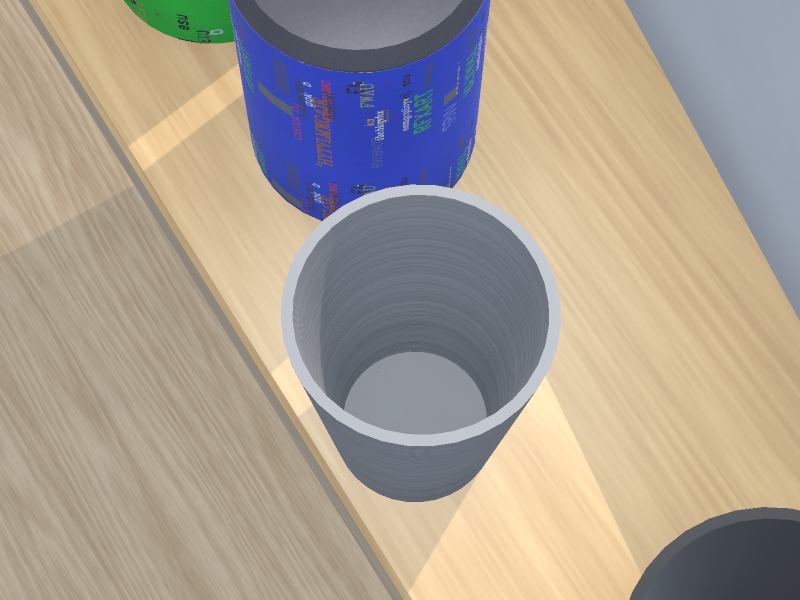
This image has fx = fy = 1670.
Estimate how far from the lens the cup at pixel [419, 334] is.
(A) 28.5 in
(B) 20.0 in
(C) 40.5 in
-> (B) 20.0 in
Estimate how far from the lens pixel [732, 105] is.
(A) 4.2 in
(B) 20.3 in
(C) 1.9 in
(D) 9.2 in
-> (B) 20.3 in
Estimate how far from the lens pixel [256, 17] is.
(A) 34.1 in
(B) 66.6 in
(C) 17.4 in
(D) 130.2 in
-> (C) 17.4 in
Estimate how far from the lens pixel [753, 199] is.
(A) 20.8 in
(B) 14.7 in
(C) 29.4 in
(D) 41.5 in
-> (A) 20.8 in
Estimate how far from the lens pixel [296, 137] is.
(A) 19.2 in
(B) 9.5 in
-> (A) 19.2 in
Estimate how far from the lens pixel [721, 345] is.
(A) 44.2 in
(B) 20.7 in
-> (B) 20.7 in
